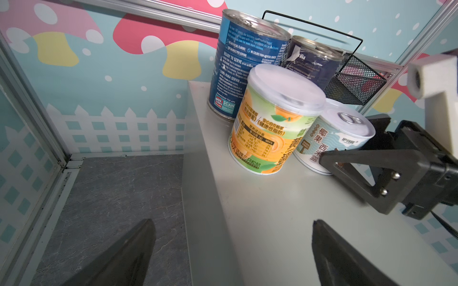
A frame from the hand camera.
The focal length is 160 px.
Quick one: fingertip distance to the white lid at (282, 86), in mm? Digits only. 109
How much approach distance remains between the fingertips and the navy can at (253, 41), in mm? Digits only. 129
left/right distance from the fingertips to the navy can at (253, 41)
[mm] right: 25
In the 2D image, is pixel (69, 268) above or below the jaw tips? below
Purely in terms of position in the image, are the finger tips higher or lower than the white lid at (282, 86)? lower
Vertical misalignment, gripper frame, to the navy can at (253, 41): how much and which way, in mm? up: 97
